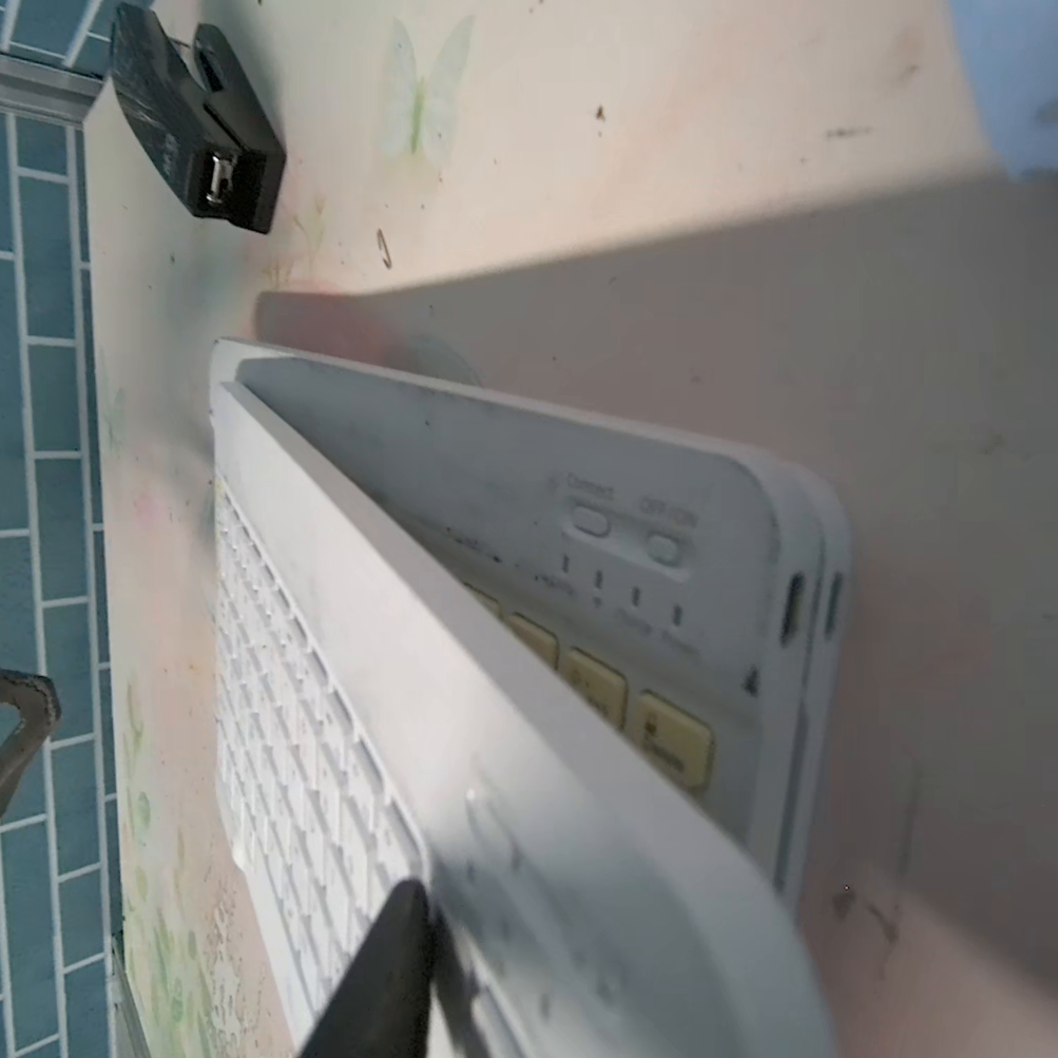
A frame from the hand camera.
Input: Would you mind estimating how wide the black stapler near [198, 124] is? Round it. Answer in a sentence.
Output: My estimate is 5 cm.
